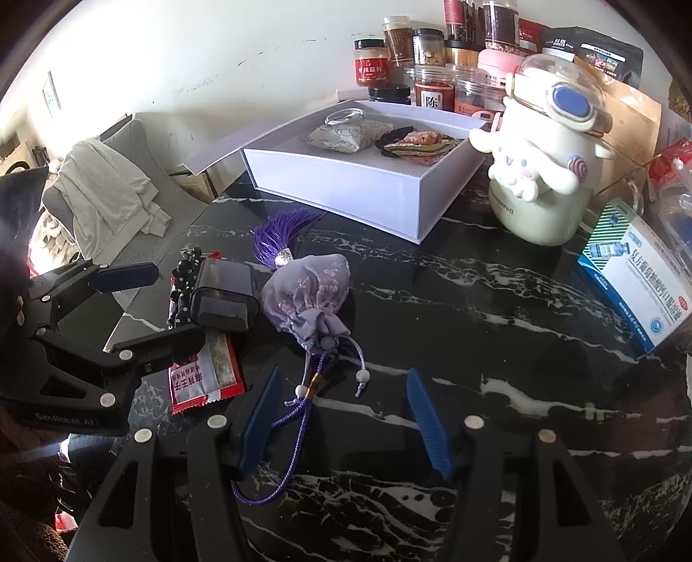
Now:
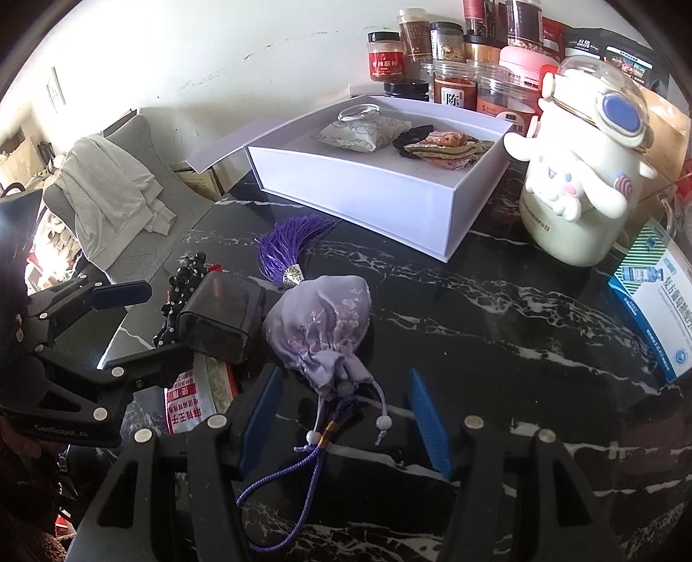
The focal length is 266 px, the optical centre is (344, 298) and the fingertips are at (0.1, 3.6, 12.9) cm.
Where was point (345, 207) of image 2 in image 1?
[331, 201]
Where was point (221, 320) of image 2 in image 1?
[228, 289]
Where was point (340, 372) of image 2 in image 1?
[321, 327]
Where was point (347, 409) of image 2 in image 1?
[329, 361]
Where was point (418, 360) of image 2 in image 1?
[394, 326]
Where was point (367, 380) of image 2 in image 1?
[345, 334]
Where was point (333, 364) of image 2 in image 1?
[315, 319]
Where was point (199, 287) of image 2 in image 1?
[202, 270]
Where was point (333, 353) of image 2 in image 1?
[316, 310]
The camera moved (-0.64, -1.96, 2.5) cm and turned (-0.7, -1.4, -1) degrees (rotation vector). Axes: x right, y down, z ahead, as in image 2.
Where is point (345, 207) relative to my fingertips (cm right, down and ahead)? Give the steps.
Same point in image 1: (331, 201)
Lens distortion: too large to triangulate
Depth by eye ≈ 21.5 cm
Right of the camera ≈ 0.1 cm
Down from the camera ≈ -7.7 cm
From the fingertips = (right, down, depth) − fingertips = (0.1, -7.7, 21.5) − (0.1, 3.6, 12.9) = (0.0, -11.3, 8.6) cm
Between the fingers? no
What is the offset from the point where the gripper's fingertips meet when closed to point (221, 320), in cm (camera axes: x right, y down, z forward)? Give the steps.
Same point in image 1: (228, 289)
Lens distortion: small
Without the rotation = (228, 289) rotated by (0.7, 1.4, 1) degrees = (236, 284)
Shift in y = 284 − 320 = -36 px
Pixels from centre = 284 − 298 = -14 px
Depth = (focal length × move down − pixels from centre × move ahead) ÷ shift = (266 × (-1.96) − (-14) × 2.5) ÷ (-36) = (-521.36 − (-35)) ÷ (-36) = -486.36 ÷ (-36) = 13.5 cm
Right of the camera ≈ -6.7 cm
Down from the camera ≈ 1.2 cm
From the fingertips = (right, down, depth) − fingertips = (-6.7, 1.2, 13.5) − (0.1, 3.6, 12.9) = (-6.8, -2.4, 0.6) cm
Between the fingers? no
